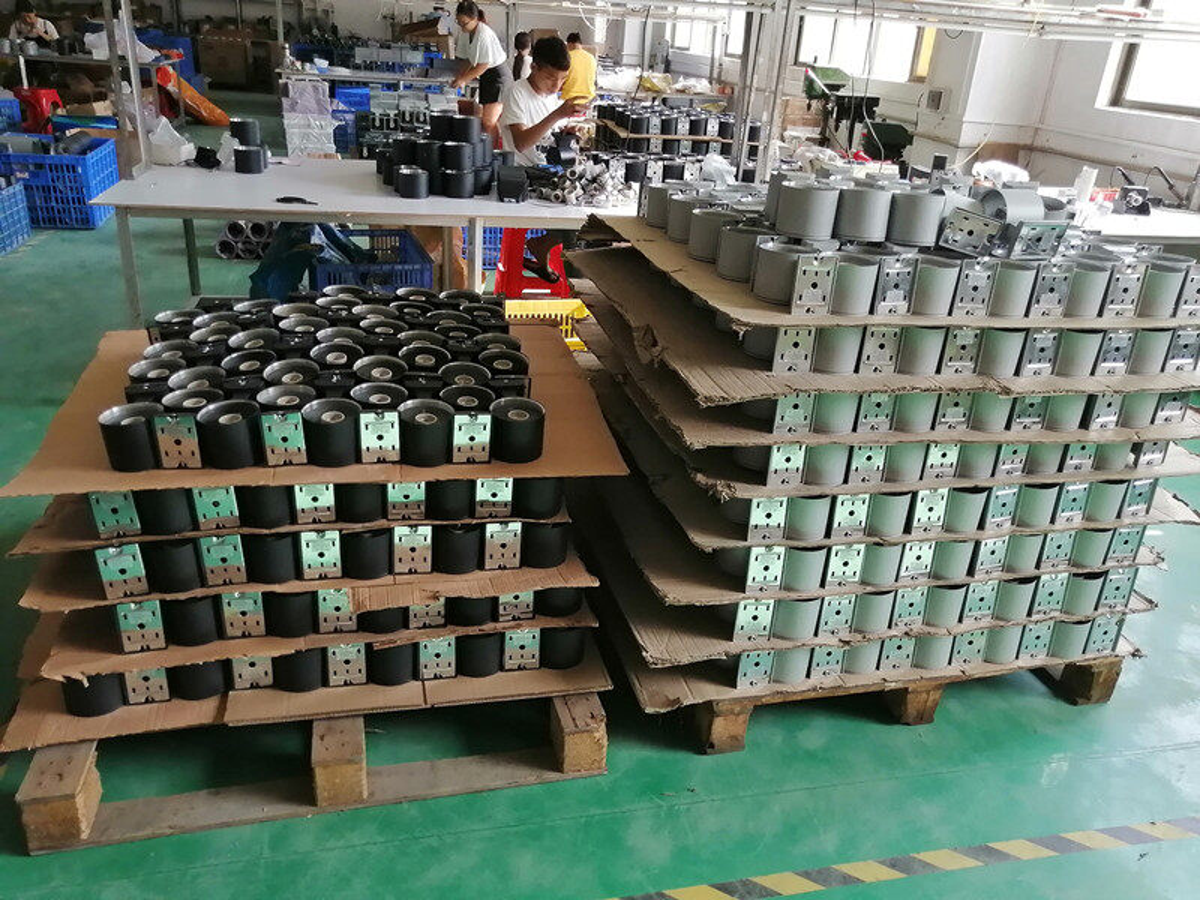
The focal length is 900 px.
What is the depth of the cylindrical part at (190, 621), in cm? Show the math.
Opposite edges: (164, 621), (219, 622)
Real size ≈ 11.7 cm
Size in the image = √((219 - 164)² + (622 - 621)²) = 55 px
Depth = focal length · real size / size in the image = 900 · 11.7 / 55 = 191.5 cm
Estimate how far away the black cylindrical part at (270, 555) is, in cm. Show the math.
Opposite edges: (245, 559), (296, 559)
Real size ≈ 10.9 cm
Size in the image = 296 - 245 = 51 px
Depth = focal length · real size / size in the image = 900 · 10.9 / 51 = 192.4 cm
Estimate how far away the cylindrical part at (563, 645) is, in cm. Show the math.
Opposite edges: (540, 648), (585, 648)
Real size ≈ 10.7 cm
Size in the image = 585 - 540 = 45 px
Depth = focal length · real size / size in the image = 900 · 10.7 / 45 = 214.0 cm
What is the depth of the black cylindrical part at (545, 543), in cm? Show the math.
Opposite edges: (522, 545), (569, 545)
Real size ≈ 10.8 cm
Size in the image = 569 - 522 = 47 px
Depth = focal length · real size / size in the image = 900 · 10.8 / 47 = 206.8 cm
